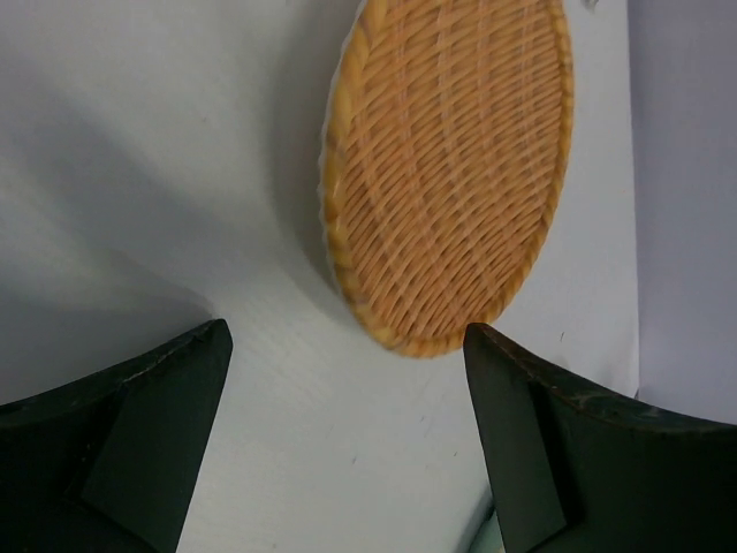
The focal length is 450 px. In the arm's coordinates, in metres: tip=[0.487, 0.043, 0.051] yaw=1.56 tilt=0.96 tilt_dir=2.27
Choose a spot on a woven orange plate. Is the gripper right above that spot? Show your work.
Woven orange plate: pixel (449, 126)
Where the gripper would land: (287, 308)
Error right in the picture ≈ 0.076 m
Error up in the picture ≈ 0.065 m
Picture right, in the arm's axes = (cos(yaw), sin(yaw)) = (cos(1.56), sin(1.56)) = (0.011, 1.000)
Picture up, in the arm's axes = (-sin(yaw), cos(yaw)) = (-1.000, 0.011)
Move = error right * picture right + error up * picture up = 0.076 * (0.011, 1.000) + 0.065 * (-1.000, 0.011) = (-0.064, 0.077) m
Goal = tip + move = (0.487, 0.043) + (-0.064, 0.077) = (0.423, 0.120) m
Length of the move = sqrt((-0.064)^2 + 0.077^2) = 0.100 m
Lined up (within 0.02 m)? 0.100 >= 0.02, so no
